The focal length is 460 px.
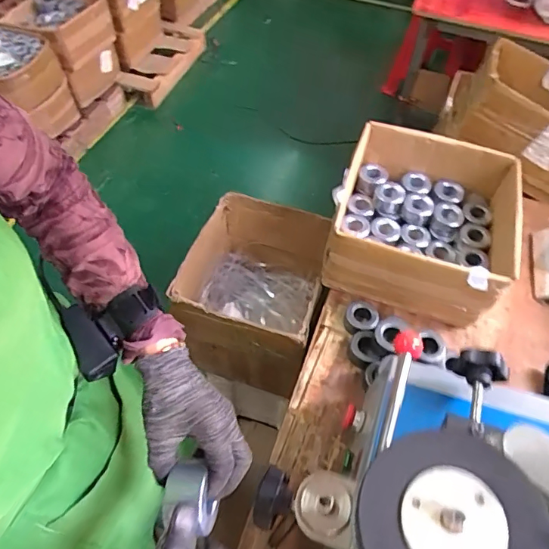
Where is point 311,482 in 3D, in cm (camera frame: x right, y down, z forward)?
(3.7, 20.9, 46.4)

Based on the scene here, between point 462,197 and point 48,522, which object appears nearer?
point 48,522

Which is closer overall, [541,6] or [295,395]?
[295,395]

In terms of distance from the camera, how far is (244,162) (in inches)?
88.51

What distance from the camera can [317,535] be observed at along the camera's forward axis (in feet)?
1.404

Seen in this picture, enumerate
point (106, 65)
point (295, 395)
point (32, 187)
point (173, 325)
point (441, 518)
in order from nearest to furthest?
point (441, 518), point (32, 187), point (173, 325), point (295, 395), point (106, 65)

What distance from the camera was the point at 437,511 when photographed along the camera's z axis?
33.3cm

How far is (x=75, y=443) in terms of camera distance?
17.14 inches

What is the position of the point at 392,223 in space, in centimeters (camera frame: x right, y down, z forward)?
(25.2, -11.0, 98.8)

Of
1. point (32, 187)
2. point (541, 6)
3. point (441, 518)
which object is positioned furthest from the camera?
point (541, 6)

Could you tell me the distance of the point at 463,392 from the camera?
608 mm

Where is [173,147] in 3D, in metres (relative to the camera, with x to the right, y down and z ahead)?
(-0.500, -0.631, 2.280)

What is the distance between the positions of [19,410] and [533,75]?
56.94 inches

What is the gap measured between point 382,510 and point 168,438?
0.187 meters

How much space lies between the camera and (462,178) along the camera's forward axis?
979 millimetres

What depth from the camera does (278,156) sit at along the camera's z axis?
7.344 feet

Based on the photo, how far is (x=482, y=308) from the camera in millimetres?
812

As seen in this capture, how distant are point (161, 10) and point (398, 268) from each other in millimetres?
2156

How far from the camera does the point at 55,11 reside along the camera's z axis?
6.137 ft

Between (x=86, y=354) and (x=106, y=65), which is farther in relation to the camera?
(x=106, y=65)

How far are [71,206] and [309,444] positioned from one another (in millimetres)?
534

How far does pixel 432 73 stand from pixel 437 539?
2065mm

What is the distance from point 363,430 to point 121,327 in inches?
17.40
